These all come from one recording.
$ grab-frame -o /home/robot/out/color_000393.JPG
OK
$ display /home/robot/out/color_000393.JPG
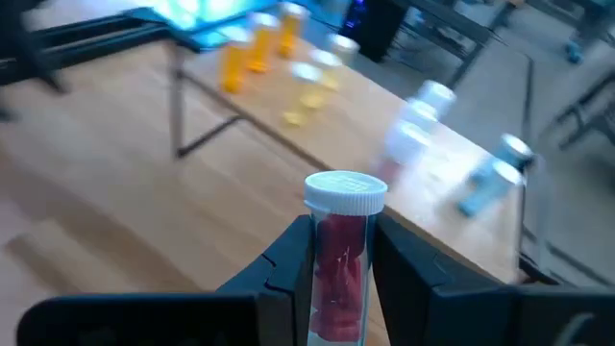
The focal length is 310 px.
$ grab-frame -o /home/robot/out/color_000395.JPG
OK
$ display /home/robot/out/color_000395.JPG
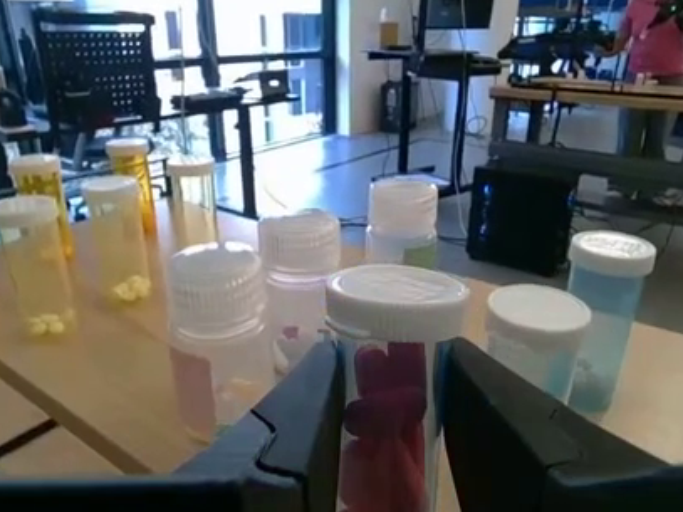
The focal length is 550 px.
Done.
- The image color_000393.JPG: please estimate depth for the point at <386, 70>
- Around 2689 mm.
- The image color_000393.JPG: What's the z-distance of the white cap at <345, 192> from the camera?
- Around 91 mm.
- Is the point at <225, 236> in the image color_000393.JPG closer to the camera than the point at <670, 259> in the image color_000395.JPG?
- Yes.
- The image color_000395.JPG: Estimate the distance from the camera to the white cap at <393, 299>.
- Around 92 mm.
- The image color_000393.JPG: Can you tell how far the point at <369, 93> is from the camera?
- Around 418 mm.
